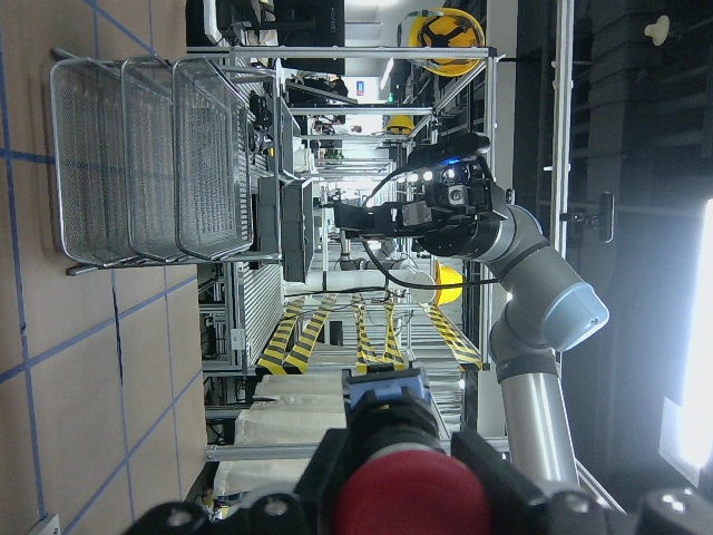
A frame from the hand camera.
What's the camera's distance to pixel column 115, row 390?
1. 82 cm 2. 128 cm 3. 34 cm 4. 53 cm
1.
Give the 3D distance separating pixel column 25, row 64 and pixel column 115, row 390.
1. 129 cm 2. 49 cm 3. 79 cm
2.
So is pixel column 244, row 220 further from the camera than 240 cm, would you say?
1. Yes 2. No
2.
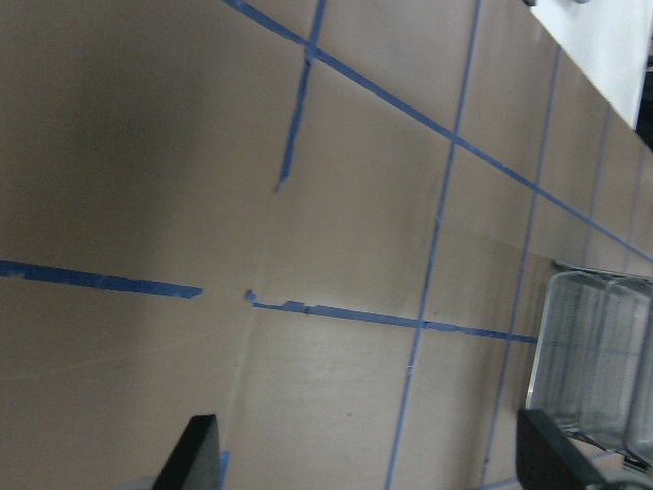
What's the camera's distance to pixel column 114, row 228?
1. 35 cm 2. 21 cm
1.
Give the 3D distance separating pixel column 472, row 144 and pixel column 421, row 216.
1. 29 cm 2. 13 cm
2.
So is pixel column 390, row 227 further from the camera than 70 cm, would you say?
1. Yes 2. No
2.
